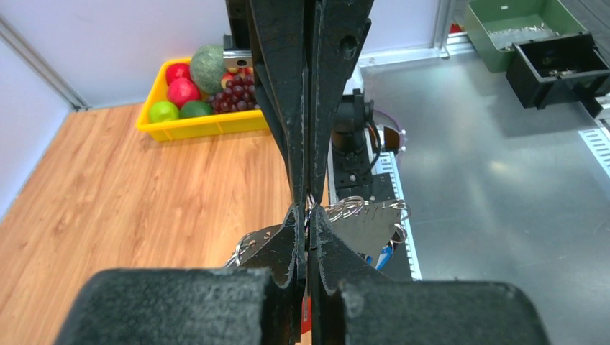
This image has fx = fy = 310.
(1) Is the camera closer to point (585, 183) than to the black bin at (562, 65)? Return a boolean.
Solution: True
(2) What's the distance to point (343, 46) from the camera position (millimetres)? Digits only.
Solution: 134
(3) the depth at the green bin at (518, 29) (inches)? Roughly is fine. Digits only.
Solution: 30
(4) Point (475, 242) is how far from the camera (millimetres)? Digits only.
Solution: 483
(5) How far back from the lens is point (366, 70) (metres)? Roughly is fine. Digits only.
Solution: 0.77
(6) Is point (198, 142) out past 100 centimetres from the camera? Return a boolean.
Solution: False
